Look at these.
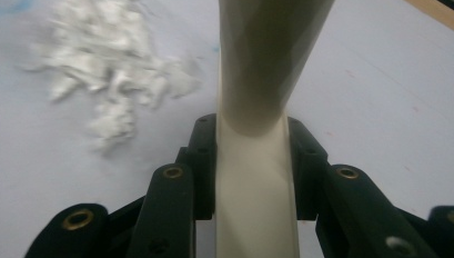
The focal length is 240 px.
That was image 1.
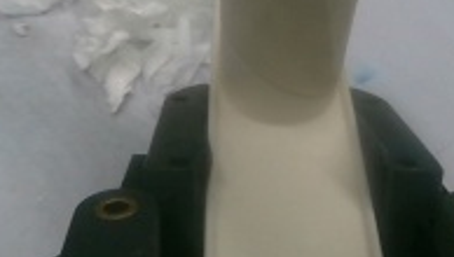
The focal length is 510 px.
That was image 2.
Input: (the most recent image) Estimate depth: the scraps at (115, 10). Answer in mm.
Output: about 236 mm
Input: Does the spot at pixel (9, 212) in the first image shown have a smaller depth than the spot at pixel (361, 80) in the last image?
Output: yes
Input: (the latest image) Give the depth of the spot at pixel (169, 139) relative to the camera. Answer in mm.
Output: about 89 mm
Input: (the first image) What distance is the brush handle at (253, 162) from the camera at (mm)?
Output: about 87 mm
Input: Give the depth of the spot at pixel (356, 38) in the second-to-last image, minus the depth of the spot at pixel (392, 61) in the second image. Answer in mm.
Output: 47 mm
